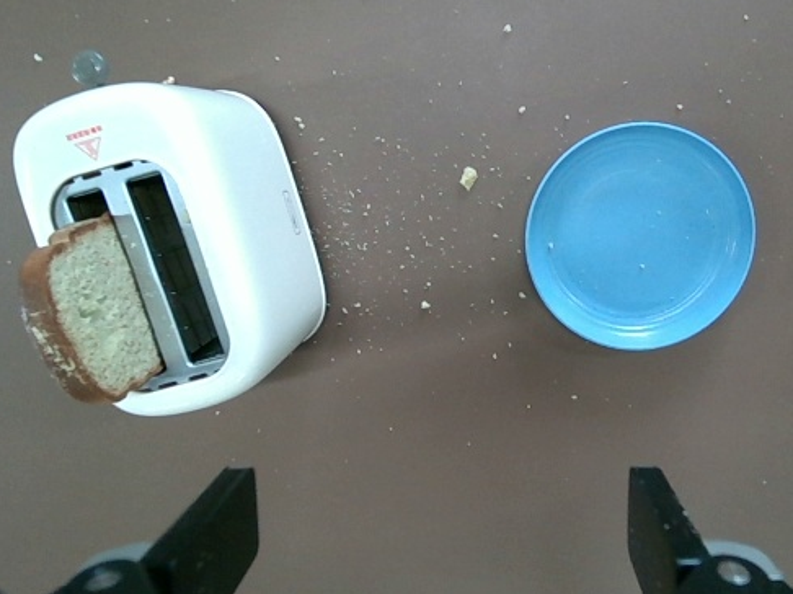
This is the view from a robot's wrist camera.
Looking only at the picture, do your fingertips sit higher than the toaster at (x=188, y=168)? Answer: no
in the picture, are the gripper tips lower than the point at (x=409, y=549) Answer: no
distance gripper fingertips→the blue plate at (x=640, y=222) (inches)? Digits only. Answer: 16.8
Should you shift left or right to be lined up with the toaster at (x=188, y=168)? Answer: left
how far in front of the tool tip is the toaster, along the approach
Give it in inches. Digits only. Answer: 9.7
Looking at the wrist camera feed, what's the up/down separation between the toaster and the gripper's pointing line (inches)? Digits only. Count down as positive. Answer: -3.5
